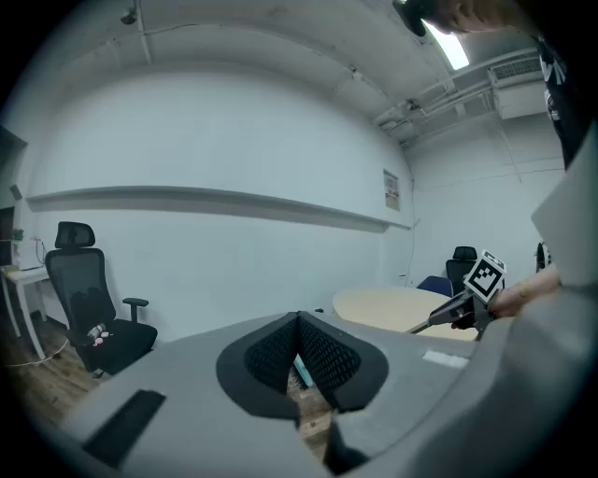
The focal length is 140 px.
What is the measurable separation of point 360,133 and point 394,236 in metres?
1.574

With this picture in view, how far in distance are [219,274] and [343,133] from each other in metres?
1.973

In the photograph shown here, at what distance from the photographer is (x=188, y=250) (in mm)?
948

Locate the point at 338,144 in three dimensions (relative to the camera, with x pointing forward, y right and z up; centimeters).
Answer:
(135.6, 45.0, 106.6)

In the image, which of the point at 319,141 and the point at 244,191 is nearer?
the point at 244,191

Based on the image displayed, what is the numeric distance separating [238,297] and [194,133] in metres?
1.397

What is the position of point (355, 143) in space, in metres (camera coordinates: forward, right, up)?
(1.474, 0.709, 1.201)

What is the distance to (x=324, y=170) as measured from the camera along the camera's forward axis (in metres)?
1.277

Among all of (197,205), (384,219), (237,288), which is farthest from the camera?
(384,219)

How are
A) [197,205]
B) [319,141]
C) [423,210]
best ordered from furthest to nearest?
[423,210] > [319,141] > [197,205]

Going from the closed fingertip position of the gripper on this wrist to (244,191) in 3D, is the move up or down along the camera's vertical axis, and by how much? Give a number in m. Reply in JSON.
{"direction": "up", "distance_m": 0.416}

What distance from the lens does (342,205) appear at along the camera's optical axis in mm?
1367

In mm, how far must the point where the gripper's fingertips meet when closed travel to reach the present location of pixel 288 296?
1294

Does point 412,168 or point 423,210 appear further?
point 412,168

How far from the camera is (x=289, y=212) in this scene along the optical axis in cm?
129.4

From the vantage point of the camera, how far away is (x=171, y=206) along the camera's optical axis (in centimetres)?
88.1

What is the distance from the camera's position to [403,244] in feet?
6.617

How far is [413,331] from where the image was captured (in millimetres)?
494

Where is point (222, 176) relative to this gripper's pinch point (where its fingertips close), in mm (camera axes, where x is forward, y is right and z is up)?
(804, -557, 519)

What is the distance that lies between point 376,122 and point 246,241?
2.564m

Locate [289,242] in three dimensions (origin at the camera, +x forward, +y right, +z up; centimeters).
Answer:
(129.9, -8.1, -1.7)

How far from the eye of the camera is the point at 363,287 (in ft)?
4.009

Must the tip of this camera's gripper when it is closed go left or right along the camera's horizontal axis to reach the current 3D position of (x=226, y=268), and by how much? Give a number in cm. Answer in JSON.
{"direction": "left", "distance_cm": 59.2}

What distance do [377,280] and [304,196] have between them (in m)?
1.612

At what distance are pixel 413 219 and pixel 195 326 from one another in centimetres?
330.1

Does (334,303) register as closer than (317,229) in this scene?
Yes

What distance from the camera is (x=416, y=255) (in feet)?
6.404
